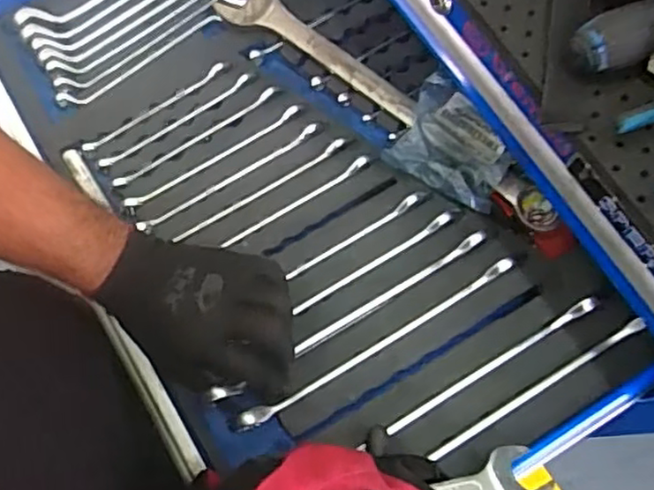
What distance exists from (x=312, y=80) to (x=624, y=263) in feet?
1.00

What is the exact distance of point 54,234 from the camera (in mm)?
413

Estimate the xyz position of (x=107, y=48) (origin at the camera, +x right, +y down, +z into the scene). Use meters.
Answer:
(-0.206, -0.184, 0.607)

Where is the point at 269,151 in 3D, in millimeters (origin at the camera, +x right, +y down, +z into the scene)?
(-50, -82, 574)

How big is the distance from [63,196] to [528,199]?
378 mm

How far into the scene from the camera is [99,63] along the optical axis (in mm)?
599

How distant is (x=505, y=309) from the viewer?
0.54m

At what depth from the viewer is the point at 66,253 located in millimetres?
422

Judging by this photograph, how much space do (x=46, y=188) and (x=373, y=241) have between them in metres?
0.26

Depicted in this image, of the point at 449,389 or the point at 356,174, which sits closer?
the point at 449,389

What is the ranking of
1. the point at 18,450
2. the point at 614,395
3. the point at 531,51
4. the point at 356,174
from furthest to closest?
the point at 356,174
the point at 614,395
the point at 531,51
the point at 18,450

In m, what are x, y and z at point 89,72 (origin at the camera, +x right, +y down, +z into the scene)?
(-0.219, -0.159, 0.598)

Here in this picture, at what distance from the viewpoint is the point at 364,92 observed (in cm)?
58.9

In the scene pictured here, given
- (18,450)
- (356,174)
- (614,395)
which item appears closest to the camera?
(18,450)

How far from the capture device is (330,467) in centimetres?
38.7

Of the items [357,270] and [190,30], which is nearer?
[357,270]

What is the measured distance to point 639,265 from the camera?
433mm

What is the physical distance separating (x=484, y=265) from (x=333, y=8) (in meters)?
0.28

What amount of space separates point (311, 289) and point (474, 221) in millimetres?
146

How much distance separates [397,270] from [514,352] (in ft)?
0.36

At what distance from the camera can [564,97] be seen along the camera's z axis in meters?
0.42

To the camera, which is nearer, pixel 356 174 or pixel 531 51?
pixel 531 51

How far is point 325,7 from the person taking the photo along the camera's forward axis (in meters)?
0.62
